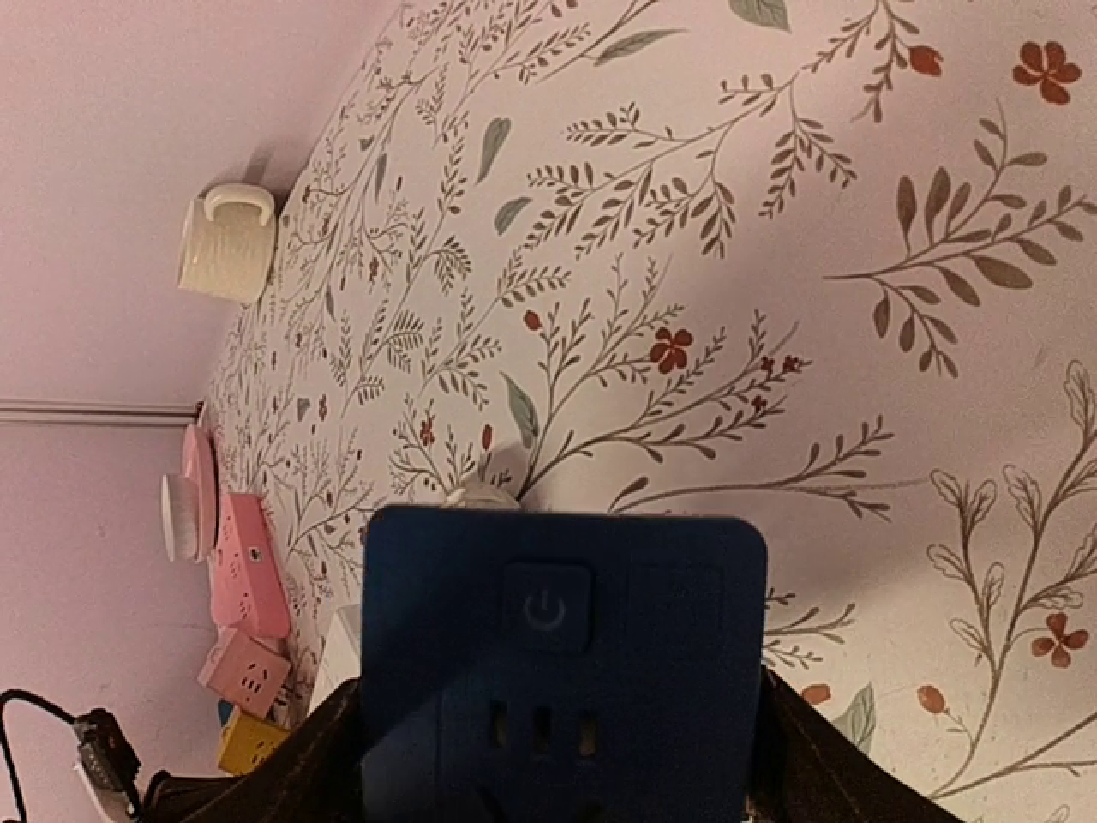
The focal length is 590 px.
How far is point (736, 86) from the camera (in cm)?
14.7
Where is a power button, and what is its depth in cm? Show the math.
Pixel: (564, 643)
Edges: (502, 605), (591, 608)
Span in the image = sqrt((591 - 502)**2 + (608 - 605)**2) = 89 px
Physical span ~ 1.2 cm
Distance = focal length * physical span / span in the image = 590 * 1.2 / 89 = 8.0 cm
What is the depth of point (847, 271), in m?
0.125
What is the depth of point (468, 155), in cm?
24.9
